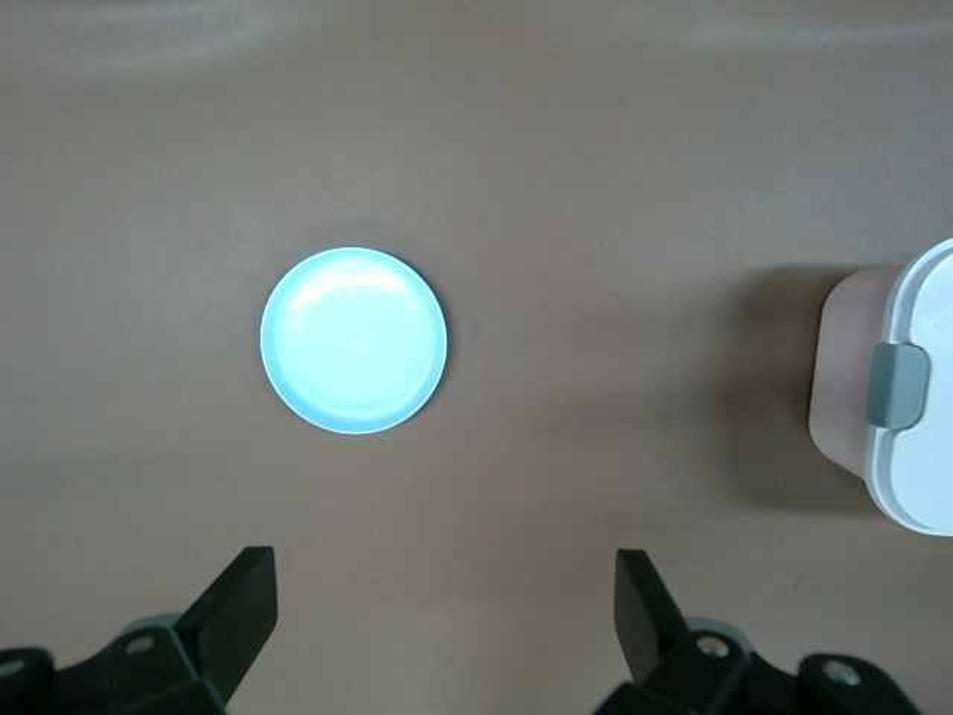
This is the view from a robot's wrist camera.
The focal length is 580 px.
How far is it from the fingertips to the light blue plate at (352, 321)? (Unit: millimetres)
448
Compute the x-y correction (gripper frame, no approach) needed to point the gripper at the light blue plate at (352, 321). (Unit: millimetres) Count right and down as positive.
(-121, -68)
